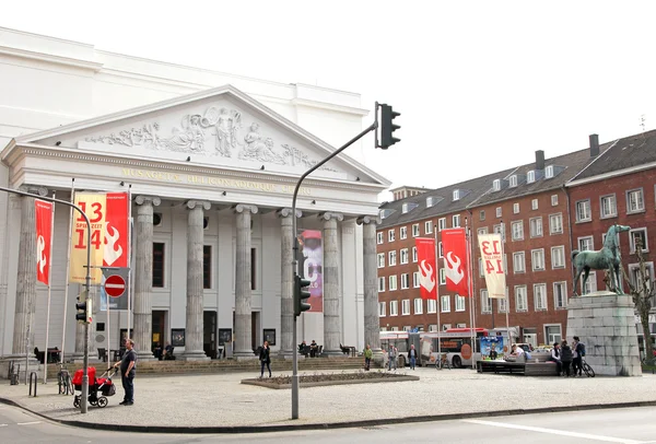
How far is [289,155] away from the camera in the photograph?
4738 cm

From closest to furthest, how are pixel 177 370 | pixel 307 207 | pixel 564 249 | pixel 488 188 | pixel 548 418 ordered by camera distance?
pixel 548 418
pixel 177 370
pixel 307 207
pixel 564 249
pixel 488 188

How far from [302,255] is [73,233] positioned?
556 inches

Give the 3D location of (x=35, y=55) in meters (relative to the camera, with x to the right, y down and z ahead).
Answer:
(-18.01, -10.27, 45.69)

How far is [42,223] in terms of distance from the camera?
109 feet

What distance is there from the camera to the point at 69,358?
4125 cm

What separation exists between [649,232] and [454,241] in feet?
71.1

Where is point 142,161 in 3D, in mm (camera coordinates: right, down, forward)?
(-10462, -3426, 41875)

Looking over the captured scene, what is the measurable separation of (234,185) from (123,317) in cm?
1032

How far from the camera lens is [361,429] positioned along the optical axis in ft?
52.1

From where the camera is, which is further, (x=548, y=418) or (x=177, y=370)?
(x=177, y=370)

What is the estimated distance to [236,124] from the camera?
151 feet

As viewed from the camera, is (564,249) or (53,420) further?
(564,249)

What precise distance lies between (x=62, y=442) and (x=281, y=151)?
34152 mm

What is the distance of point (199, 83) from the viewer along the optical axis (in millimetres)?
52219

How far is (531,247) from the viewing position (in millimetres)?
67375

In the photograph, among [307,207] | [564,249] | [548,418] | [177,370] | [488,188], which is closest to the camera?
[548,418]

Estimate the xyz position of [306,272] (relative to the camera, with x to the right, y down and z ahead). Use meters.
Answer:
(-1.30, 3.09, 45.06)

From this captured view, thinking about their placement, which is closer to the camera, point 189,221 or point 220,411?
point 220,411

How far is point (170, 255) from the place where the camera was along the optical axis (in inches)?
1850

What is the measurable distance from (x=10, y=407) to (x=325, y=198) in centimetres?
2812

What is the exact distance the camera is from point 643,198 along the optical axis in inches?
2256

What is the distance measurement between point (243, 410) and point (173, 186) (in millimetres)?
25767
